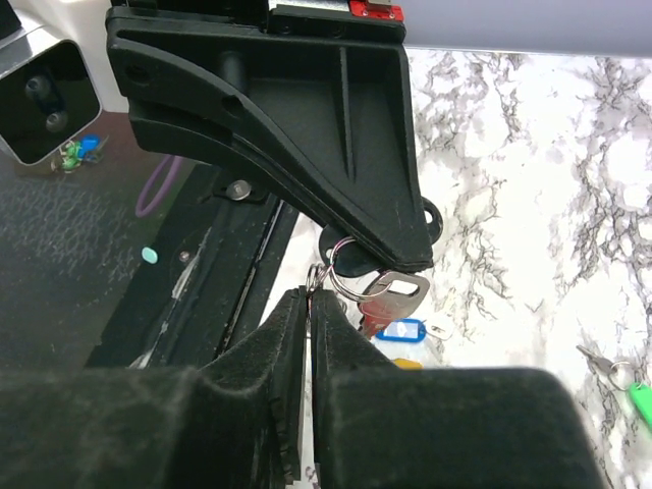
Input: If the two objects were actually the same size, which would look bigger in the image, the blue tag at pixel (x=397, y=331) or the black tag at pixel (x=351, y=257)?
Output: the black tag
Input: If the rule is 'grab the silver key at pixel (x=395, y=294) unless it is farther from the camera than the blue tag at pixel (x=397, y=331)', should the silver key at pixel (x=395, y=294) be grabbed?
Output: yes
